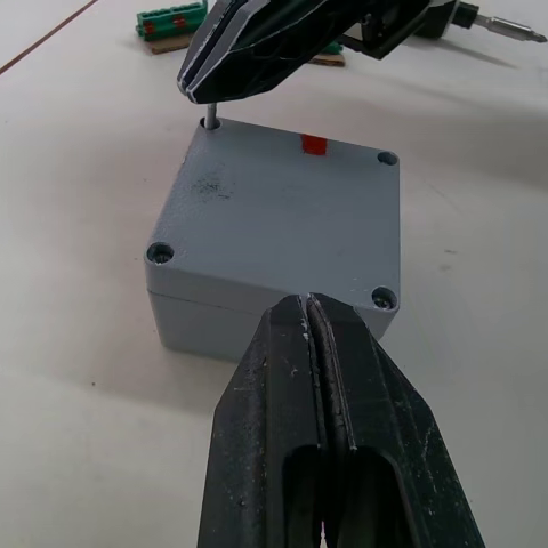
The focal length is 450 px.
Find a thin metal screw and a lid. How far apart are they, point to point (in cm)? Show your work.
Thin metal screw: at (208, 118), depth ~ 15.9 cm
Lid: at (277, 211), depth ~ 14.5 cm
Difference across the image ~ 4.2 cm
Depth difference = 15.9 - 14.5 = 1.4 cm
Straight-line distance = sqrt(difference across the image**2 + depth difference**2) = sqrt(4.2**2 + 1.4**2) = 4.4 cm
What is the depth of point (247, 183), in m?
0.150
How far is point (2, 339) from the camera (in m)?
0.167
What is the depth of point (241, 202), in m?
0.145
